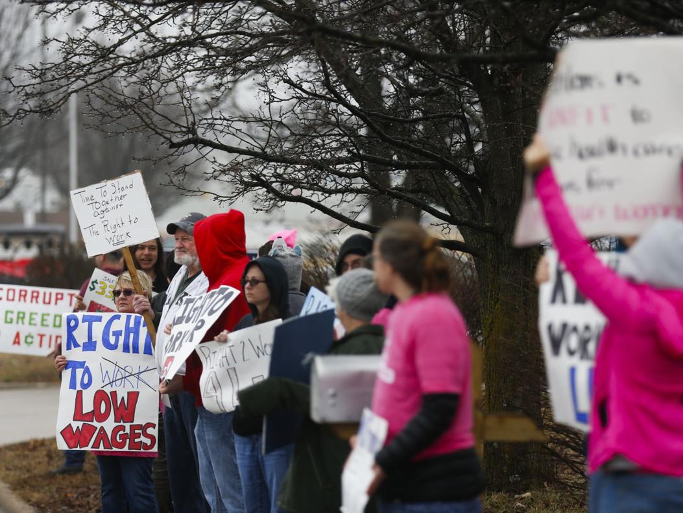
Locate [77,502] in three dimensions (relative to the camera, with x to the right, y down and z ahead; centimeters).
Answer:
(-195, 181, 1573)

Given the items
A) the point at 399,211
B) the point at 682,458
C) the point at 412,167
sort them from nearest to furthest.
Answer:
the point at 682,458, the point at 412,167, the point at 399,211

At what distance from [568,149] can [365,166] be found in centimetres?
818

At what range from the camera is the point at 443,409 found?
6.24m

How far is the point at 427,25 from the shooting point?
1036cm

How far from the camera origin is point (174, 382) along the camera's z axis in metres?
11.9

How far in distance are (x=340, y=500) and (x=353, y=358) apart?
862 millimetres

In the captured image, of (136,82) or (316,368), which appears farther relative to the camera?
(136,82)

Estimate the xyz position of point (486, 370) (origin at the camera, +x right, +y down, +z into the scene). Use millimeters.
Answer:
(935, 736, 13751)

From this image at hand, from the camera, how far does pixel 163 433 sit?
47.6 feet

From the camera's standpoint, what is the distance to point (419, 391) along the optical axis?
647 cm

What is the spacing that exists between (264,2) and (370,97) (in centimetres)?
349

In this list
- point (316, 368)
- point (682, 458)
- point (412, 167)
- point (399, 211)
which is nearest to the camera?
point (682, 458)

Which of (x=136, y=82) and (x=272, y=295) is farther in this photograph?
(x=136, y=82)

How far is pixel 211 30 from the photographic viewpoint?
14.5m

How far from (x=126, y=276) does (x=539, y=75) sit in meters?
2.97

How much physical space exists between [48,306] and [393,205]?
9.72ft

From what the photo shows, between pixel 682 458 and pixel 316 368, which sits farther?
pixel 316 368

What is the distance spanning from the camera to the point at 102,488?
12.6 m

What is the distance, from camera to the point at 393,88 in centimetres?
1571

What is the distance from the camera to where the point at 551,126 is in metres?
6.20

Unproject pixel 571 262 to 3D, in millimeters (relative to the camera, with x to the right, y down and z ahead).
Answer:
(643, 17, 5948)

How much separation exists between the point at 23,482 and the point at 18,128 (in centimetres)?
4098
